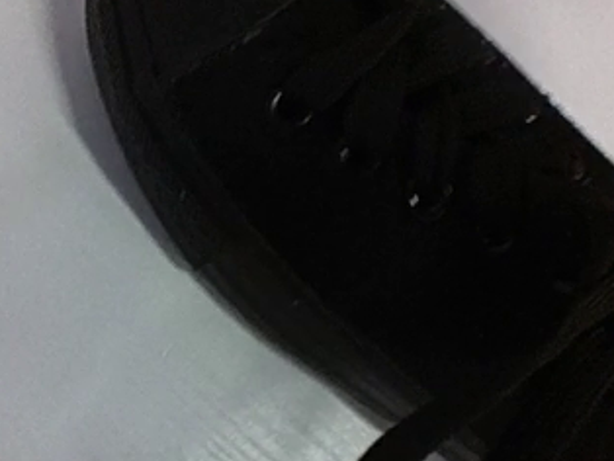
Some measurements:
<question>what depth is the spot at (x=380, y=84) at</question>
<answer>13.2 cm</answer>
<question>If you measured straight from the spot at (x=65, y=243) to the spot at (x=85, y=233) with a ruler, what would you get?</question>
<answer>0.5 cm</answer>
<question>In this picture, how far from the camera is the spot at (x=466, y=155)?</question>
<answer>13.3 cm</answer>
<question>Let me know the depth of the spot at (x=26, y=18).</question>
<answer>15.8 cm</answer>
